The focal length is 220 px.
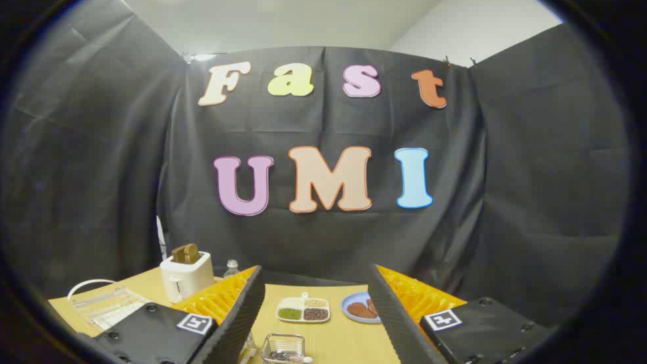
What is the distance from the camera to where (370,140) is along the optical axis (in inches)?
37.84

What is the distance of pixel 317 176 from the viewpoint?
937 millimetres

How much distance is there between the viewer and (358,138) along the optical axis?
964mm

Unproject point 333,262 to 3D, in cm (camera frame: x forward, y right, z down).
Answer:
(87.8, 4.3, 39.8)

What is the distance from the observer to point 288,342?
38.5 centimetres

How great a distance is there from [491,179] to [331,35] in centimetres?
211.2

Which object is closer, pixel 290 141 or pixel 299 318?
pixel 299 318

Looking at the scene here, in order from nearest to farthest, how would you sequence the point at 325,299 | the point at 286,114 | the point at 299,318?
1. the point at 299,318
2. the point at 325,299
3. the point at 286,114

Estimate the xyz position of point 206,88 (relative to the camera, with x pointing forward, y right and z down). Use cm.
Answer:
(102.3, -68.5, -63.8)

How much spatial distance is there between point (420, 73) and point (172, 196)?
157.9 centimetres

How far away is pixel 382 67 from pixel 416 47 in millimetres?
1057

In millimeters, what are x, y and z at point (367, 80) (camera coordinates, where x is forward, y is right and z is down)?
(1020, 239, -619)

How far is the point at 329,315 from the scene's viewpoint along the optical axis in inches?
20.10

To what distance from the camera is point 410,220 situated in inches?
34.58

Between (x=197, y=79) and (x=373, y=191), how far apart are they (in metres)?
1.262

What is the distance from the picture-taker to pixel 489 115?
866 millimetres

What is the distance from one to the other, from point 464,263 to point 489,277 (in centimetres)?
17.6

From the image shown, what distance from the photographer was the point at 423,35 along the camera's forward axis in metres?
1.404

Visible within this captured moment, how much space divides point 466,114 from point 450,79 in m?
0.294

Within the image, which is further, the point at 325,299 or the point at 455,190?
the point at 455,190

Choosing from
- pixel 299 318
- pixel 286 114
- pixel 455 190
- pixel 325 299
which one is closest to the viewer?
pixel 299 318

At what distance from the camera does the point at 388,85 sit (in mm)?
1006

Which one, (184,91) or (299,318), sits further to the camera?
(184,91)
